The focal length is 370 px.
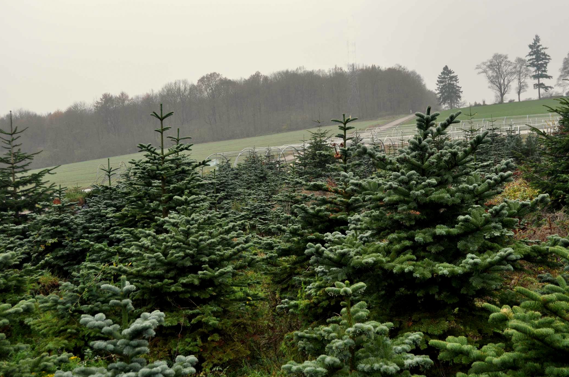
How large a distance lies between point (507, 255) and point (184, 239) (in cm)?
367

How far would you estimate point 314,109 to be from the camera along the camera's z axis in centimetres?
6516

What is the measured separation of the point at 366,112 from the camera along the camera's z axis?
69235mm

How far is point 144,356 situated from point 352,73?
69.7 meters

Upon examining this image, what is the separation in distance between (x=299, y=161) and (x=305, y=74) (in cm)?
5611

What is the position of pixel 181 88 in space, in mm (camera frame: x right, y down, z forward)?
(-16406, -16057, 59370)

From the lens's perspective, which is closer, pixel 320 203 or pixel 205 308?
pixel 205 308

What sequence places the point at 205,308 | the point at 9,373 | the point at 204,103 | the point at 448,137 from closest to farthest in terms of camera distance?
the point at 9,373 → the point at 205,308 → the point at 448,137 → the point at 204,103

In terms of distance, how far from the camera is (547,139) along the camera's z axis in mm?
9537

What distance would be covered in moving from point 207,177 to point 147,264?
21.2 ft

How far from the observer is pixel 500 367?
85.6 inches

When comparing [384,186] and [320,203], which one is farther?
[320,203]

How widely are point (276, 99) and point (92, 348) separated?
62.2 m

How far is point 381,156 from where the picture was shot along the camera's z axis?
12.4 feet

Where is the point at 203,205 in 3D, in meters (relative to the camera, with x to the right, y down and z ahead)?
(-1.52, 0.31, 6.90)

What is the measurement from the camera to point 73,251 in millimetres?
7812

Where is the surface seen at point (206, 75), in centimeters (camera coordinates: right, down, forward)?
(-1318, -1915, 6264)

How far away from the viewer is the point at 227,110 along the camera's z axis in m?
60.8

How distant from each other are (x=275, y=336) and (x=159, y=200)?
3.74 meters

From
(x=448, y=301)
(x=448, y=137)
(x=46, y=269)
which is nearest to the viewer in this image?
(x=448, y=301)

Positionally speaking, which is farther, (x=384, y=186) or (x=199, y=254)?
(x=199, y=254)

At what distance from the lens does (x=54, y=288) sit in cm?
754

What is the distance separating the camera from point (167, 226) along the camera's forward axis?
16.8 ft
